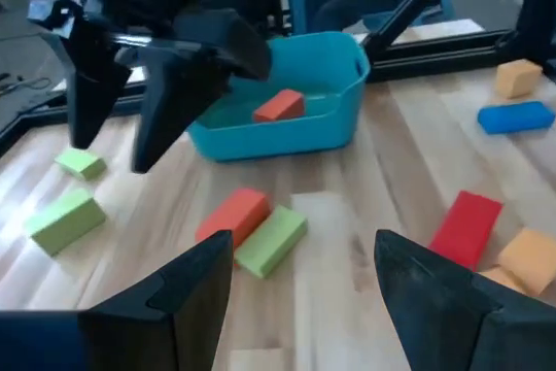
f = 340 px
Q: Which direction, left or right, must x grow across the image so that the green block at pixel <265, 248> gets a smaller x than the red block at pixel <461, 237>?
A: Right
Q: If you stood beside the camera facing the same way as the lens, which side is the tan block at pixel <534, 257> on, right or left?
A: Right
Q: If a sheet were pulled sideways across the picture so it covered the red block at pixel <461, 237> before the green block at pixel <265, 248>, which side would it come from, right or left?
A: Right
Q: Which half of the frame is the better place to drop a tool that must not touch the tan block at pixel <534, 257>, right or left?
A: Left
